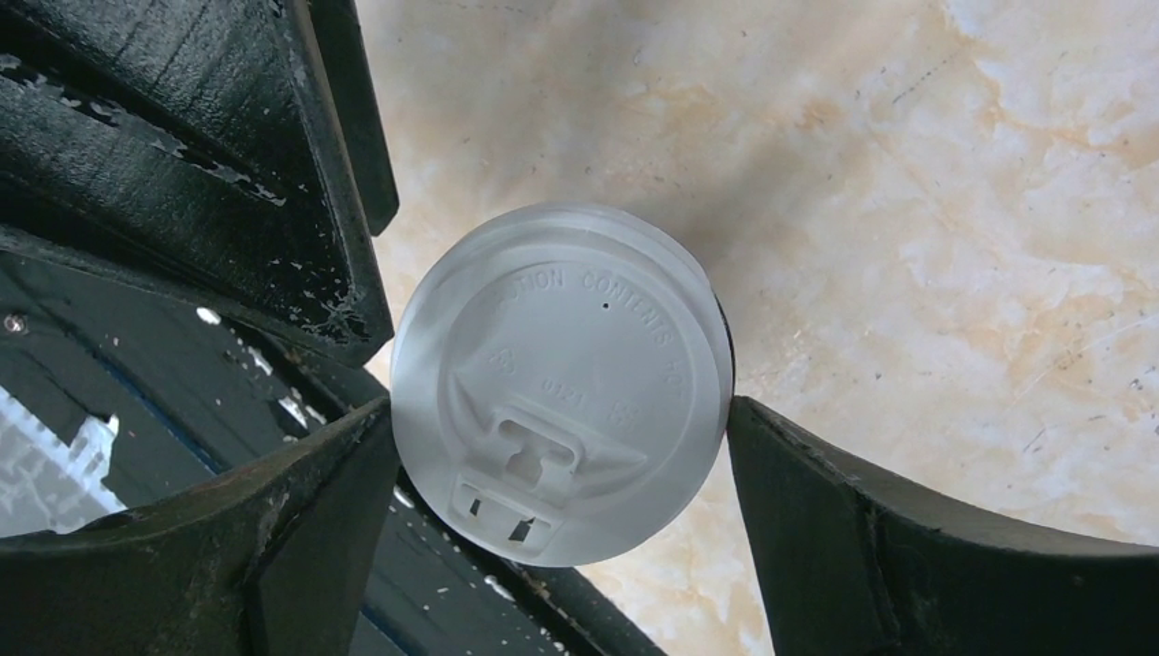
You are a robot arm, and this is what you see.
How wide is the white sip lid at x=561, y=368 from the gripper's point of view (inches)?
Around 3.1 inches

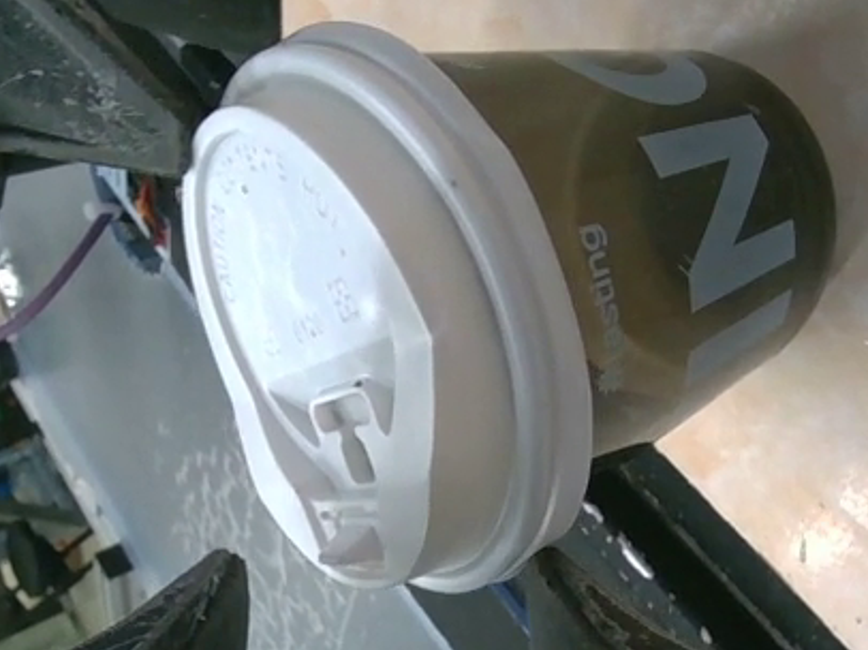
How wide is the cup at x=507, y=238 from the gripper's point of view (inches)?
Around 4.2 inches

